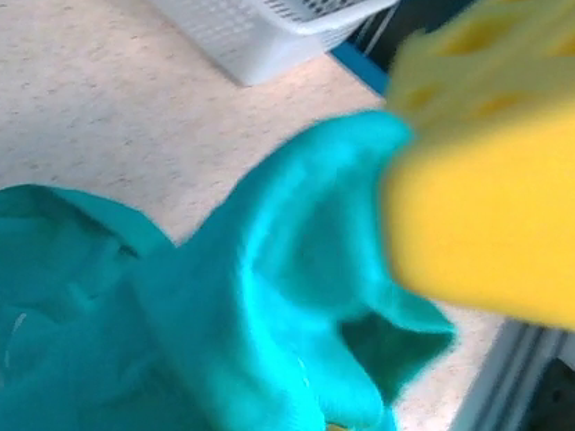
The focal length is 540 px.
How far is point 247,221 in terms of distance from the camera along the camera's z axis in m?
0.059

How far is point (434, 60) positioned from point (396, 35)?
65.1 centimetres

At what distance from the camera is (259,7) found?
1.548 feet

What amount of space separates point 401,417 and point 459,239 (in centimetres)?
38.7

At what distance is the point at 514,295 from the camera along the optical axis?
5.3cm

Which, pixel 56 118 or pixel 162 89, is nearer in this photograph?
pixel 56 118

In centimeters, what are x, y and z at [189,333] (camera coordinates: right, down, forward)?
(-1.2, 1.4, 6.5)

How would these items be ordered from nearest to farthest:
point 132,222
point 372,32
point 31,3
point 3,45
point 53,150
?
point 132,222 < point 53,150 < point 3,45 < point 31,3 < point 372,32

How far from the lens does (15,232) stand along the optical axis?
0.354 m

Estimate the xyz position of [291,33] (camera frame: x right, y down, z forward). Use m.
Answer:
(0.004, -0.157, 0.481)

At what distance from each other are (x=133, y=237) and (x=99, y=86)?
177 mm

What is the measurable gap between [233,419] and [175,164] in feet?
1.392

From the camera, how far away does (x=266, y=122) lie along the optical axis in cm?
55.2

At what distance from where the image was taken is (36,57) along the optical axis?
19.00 inches

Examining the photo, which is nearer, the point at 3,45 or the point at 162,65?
the point at 3,45

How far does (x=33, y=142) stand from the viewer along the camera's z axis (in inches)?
16.84

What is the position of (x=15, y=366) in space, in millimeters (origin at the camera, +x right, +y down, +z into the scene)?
(-146, 81, 284)

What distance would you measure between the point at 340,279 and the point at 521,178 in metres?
0.022

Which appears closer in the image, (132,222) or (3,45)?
(132,222)

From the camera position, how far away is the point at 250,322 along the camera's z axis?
2.33 inches

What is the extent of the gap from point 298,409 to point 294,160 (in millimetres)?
29

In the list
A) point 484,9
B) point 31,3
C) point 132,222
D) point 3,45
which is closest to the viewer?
point 484,9

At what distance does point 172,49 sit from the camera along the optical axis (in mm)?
563
